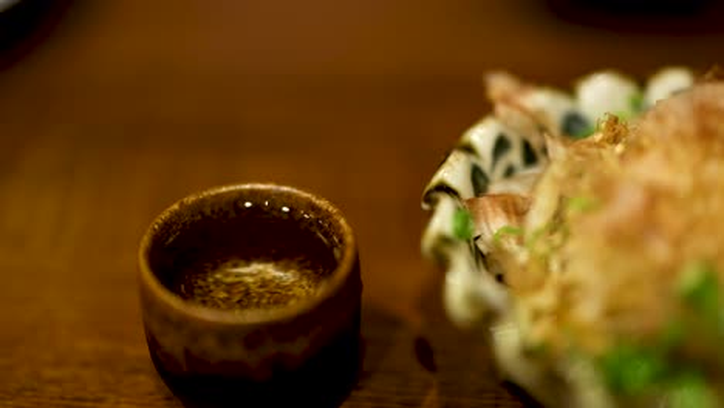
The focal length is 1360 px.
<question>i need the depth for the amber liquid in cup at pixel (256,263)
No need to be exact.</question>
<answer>It's roughly 0.35 m from the lens.</answer>
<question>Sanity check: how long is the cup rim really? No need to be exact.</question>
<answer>Estimated 0.05 m.</answer>
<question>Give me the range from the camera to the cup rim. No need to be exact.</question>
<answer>I'd estimate 0.31 m.</answer>
